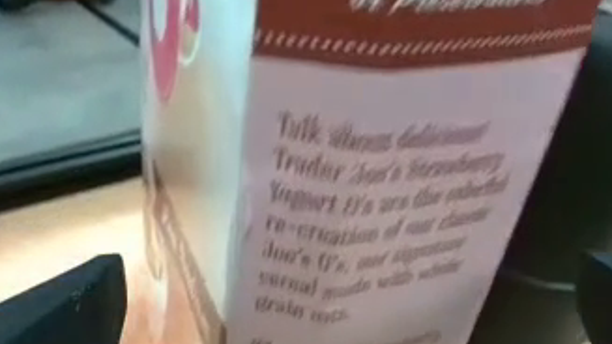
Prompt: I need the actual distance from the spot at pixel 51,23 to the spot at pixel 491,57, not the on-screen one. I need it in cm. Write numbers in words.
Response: Three hundred twenty-two centimetres.

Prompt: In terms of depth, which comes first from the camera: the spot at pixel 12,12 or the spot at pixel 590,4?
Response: The spot at pixel 590,4.

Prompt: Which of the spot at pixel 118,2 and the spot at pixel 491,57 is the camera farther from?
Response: The spot at pixel 118,2.

